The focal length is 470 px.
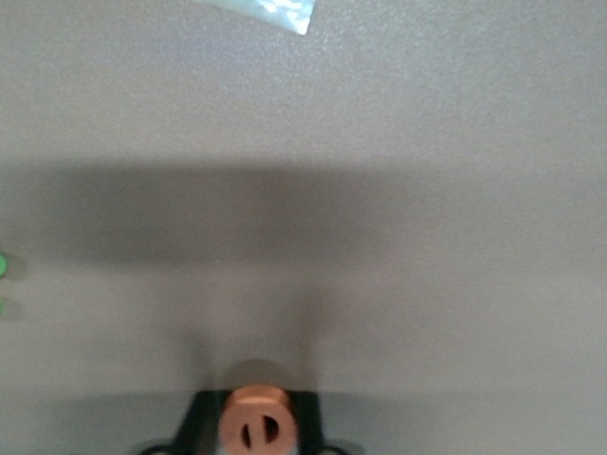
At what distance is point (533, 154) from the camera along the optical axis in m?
0.14

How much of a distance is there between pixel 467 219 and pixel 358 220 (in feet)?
0.11

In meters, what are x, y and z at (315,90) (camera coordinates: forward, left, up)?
(0.132, -0.003, 0.038)

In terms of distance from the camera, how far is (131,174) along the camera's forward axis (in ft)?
0.45

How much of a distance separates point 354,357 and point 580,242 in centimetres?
7.9

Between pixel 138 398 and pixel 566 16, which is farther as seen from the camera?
pixel 138 398

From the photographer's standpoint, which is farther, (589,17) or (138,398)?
(138,398)

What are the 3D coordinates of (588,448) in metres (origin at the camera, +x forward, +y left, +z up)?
(0.162, -0.100, -0.078)

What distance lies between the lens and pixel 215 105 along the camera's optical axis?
13.2 cm

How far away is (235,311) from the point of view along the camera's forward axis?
14.6cm

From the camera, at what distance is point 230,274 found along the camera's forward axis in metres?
0.14

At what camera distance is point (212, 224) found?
14.0cm

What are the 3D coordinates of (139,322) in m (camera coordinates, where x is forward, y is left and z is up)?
(0.146, 0.052, -0.030)

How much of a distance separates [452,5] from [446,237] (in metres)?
0.07

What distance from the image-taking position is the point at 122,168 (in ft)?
0.44

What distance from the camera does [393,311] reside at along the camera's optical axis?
148 millimetres

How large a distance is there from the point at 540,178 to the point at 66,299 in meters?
0.15

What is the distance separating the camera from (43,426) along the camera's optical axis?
0.15 metres

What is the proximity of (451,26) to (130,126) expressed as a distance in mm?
93

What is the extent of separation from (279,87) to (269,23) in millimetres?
17
